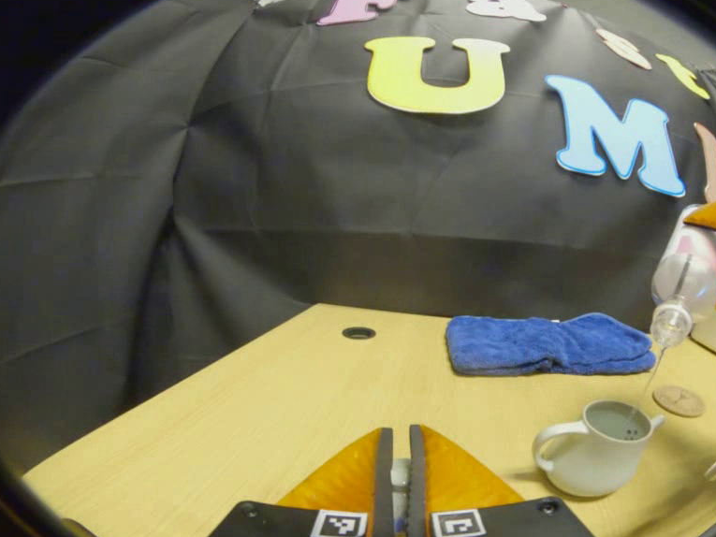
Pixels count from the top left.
<question>Order the pale wood table at 285,396 and the open white teapot at 594,448 by distance to the camera: which is closest?</question>
<answer>the open white teapot</answer>
<question>Please determine how far apart the pale wood table at 285,396 and the spot at pixel 537,353 are.</question>
<answer>about 13 inches</answer>
<question>Distance of the blue towel at 548,343 from camera < 24 inches? Yes or no?</question>
<answer>yes</answer>
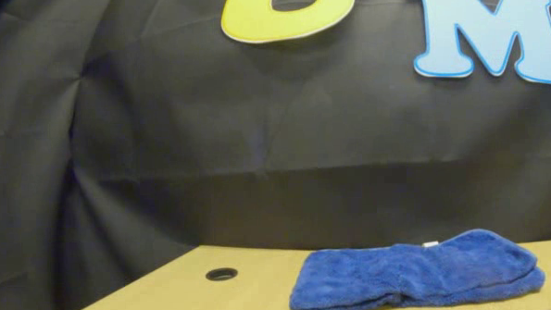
<question>Order the spot at pixel 236,20 and the folded blue towel at 419,269 by distance to the camera: which is closest?</question>
<answer>the folded blue towel at 419,269</answer>
<question>Please determine how far apart the spot at pixel 236,20 and the spot at pixel 529,309 are.</question>
<answer>about 32 inches</answer>
<question>Distance of the spot at pixel 284,201 from camera < 10 inches? Yes or no?</question>
<answer>no</answer>
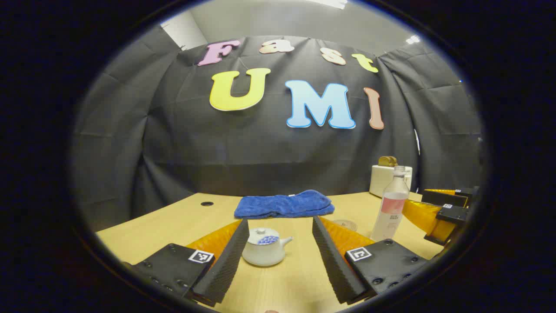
<question>Order the lid knob at 262,231 and the spot at pixel 200,225 by distance to the camera: which is closest?</question>
<answer>the lid knob at 262,231</answer>
<question>Please determine how far apart the lidded teapot at 264,252 and the lid knob at 262,231 are.</question>
<answer>about 2 inches</answer>
<question>Distance of the spot at pixel 332,149 from camera < 20 inches? Yes or no?</question>
<answer>no</answer>
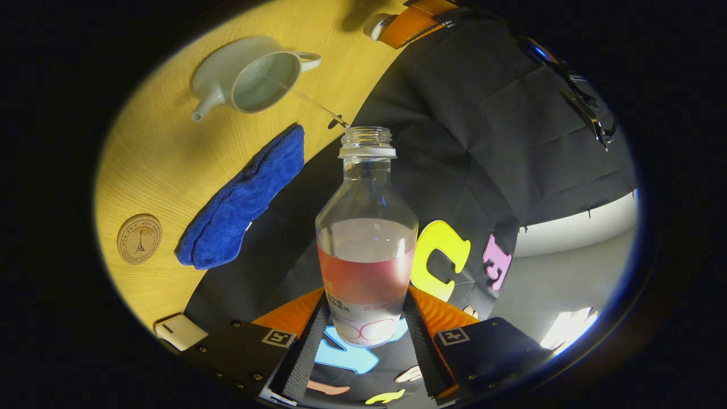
<question>Order the spot at pixel 210,237 and the spot at pixel 223,133 by distance to the camera: which is closest?</question>
<answer>the spot at pixel 223,133</answer>
<question>Please determine how far apart the spot at pixel 210,237 and the spot at pixel 378,117 are.</question>
<answer>about 25 inches</answer>
<question>Distance of the spot at pixel 399,73 from camera < 10 inches? Yes or no?</question>
<answer>no</answer>
